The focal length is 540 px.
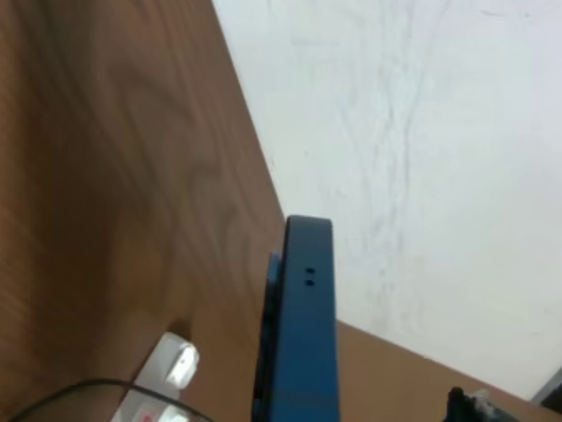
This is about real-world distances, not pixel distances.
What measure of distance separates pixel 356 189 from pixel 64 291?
0.310m

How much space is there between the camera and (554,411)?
0.830 meters

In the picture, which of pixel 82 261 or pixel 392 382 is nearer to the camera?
pixel 82 261

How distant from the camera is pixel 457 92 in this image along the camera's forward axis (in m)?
0.391

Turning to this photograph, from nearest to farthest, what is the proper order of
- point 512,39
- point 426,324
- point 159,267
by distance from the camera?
point 512,39, point 159,267, point 426,324

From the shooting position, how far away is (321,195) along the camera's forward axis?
0.615 metres

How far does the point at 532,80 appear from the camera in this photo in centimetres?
35.4

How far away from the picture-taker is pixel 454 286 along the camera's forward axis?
0.641 meters

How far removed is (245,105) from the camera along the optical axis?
1.726ft

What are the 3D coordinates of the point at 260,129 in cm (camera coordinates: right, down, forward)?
(-2.2, -8.2, 55.4)

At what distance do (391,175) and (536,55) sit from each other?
19.3 cm

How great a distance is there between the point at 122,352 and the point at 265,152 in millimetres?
257

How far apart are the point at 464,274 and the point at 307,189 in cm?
19.1

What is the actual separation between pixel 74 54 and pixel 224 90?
181 millimetres

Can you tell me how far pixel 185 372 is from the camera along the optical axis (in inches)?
21.17

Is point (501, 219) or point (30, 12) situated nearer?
point (30, 12)

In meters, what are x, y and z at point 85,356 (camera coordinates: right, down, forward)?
(-0.160, 0.119, 0.425)

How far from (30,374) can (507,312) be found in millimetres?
506

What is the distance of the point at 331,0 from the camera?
370 millimetres

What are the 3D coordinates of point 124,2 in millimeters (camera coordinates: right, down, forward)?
(-101, -133, 341)

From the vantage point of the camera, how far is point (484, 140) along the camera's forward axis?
42.0 centimetres

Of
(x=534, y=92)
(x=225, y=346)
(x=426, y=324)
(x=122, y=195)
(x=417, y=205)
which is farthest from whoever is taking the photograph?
(x=426, y=324)

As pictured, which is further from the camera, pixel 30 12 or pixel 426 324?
pixel 426 324
